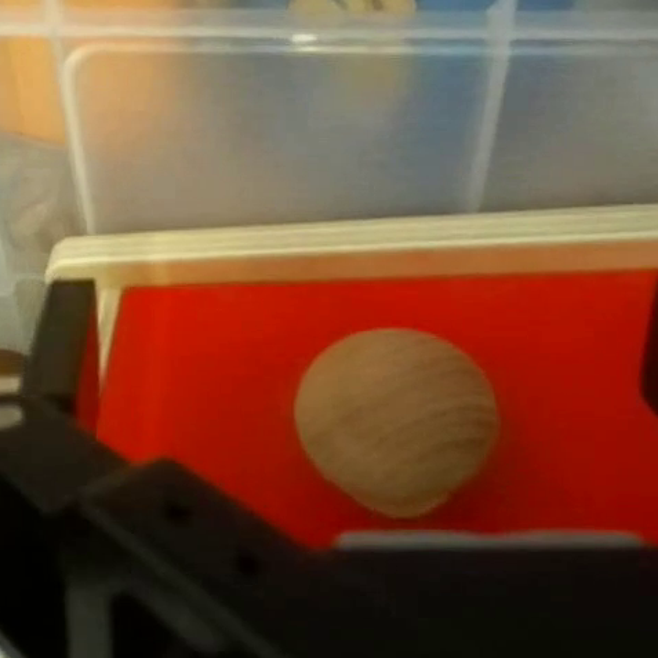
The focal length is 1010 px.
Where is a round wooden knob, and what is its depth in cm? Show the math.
Pixel: (396, 425)
Edges: (326, 348), (463, 484)
Size in pixels = √((463 − 326)² + (484 − 348)²) = 193 px
Real size ≈ 3.6 cm
Depth = focal length × real size ÷ size in pixels = 1010 × 3.6 ÷ 193 = 18.8 cm
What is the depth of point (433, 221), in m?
0.213
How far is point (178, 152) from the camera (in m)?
0.213
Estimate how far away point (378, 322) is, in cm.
20.7
